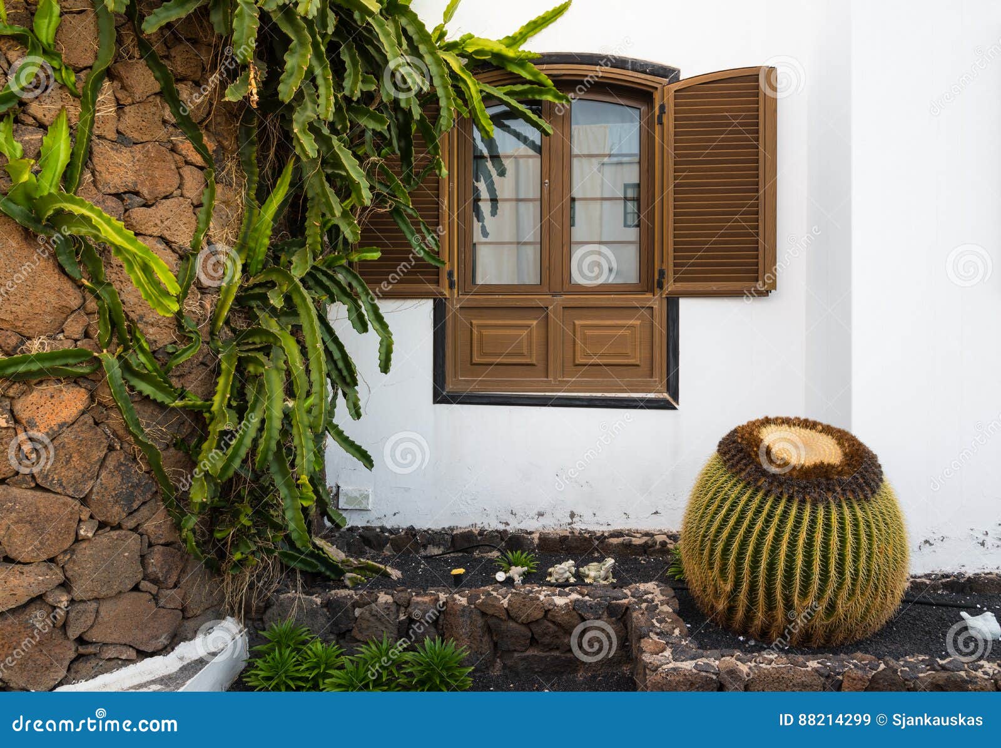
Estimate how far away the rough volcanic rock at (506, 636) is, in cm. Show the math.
Edge pixels: (491, 634), (531, 634)
Real span ~ 18.7 cm
Span in the image = 531 - 491 = 40 px
Focal length ~ 750 px
Depth = focal length * real span / span in the image = 750 * 18.7 / 40 = 350.6 cm
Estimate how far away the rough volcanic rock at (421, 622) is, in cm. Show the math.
Edge pixels: (422, 595), (412, 643)
Real span ~ 22.5 cm
Span in the image = sqrt((422 - 412)**2 + (643 - 595)**2) = 49 px
Depth = focal length * real span / span in the image = 750 * 22.5 / 49 = 344.4 cm
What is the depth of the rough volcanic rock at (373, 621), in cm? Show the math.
Edge pixels: (351, 631), (398, 631)
Real span ~ 21.7 cm
Span in the image = 398 - 351 = 47 px
Depth = focal length * real span / span in the image = 750 * 21.7 / 47 = 346.3 cm
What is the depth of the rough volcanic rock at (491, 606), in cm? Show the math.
Edge pixels: (474, 603), (507, 614)
Real span ~ 16.1 cm
Span in the image = sqrt((507 - 474)**2 + (614 - 603)**2) = 35 px
Depth = focal length * real span / span in the image = 750 * 16.1 / 35 = 345.0 cm
